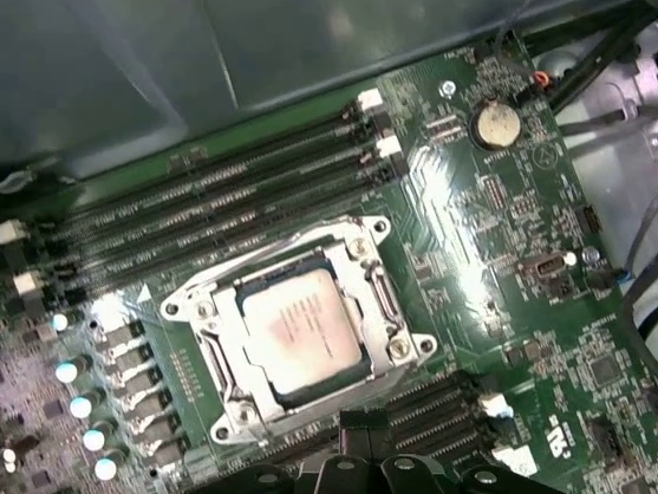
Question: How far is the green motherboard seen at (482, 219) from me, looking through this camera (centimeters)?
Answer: 20.9 centimeters

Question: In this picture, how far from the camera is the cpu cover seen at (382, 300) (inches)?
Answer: 7.8 inches

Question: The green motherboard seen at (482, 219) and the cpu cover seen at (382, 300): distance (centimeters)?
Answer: 5.9 centimeters

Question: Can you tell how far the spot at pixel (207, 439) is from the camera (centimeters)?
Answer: 19.5 centimeters

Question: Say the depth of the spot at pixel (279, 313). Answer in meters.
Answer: 0.192 meters

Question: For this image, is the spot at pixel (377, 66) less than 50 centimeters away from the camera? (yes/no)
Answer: Yes

